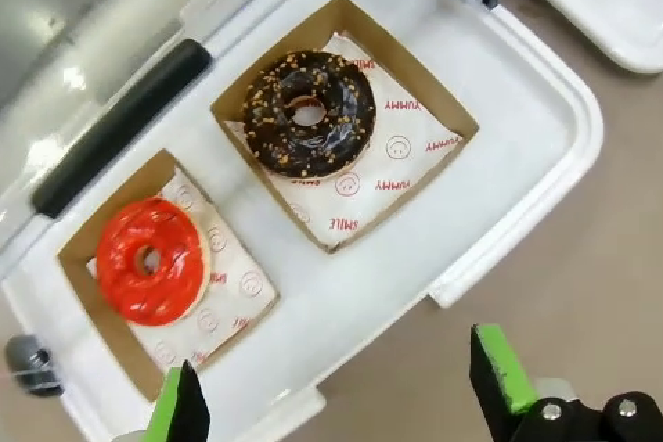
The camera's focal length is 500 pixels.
Q: Suppose the red donut at (154, 272) gets packed so it sits right over the chocolate donut at (292, 148). In the photo, does the red donut at (154, 272) move left or right?
A: Right.
Q: Sorting the chocolate donut at (292, 148) and the red donut at (154, 272) by pixel row counted from the top, largest first, which ends up first in the list: the chocolate donut at (292, 148) or the red donut at (154, 272)?
A: The red donut.
Q: Using pixel coordinates with the origin at the top-left corner, does the chocolate donut at (292, 148) have a larger x value than the red donut at (154, 272)?
A: Yes.
Q: If the photo is rotated 90 degrees clockwise, which ends up farther left: the chocolate donut at (292, 148) or the red donut at (154, 272)?
A: The red donut.
